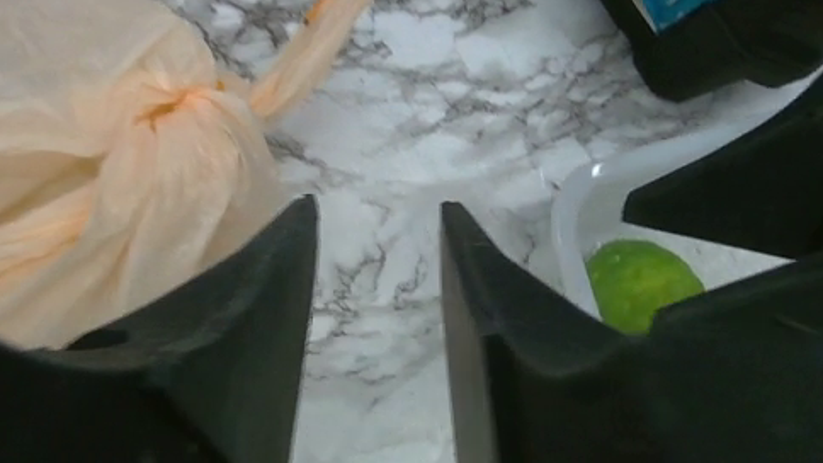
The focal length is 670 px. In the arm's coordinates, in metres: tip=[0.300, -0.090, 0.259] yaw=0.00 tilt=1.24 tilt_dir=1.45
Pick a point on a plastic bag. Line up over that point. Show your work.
Plastic bag: pixel (63, 160)
Spot straight below the gripper: (251, 309)
Gap right in the image: about -0.082 m
Gap up in the image: about 0.035 m
Image right, in the arm's axes = (cos(yaw), sin(yaw)) = (cos(0.00), sin(0.00)) = (1.000, 0.000)
Image up, in the arm's axes = (-sin(yaw), cos(yaw)) = (0.000, 1.000)
Move = gap right * image right + gap up * image up = -0.082 * (1.000, 0.000) + 0.035 * (0.000, 1.000) = (-0.082, 0.035) m
Target = tip + move = (0.300, -0.090) + (-0.082, 0.035) = (0.218, -0.055) m
Distance to move = sqrt((-0.082)^2 + 0.035^2) = 0.089 m
Already lined up (within 0.02 m)? 0.089 >= 0.02, so no
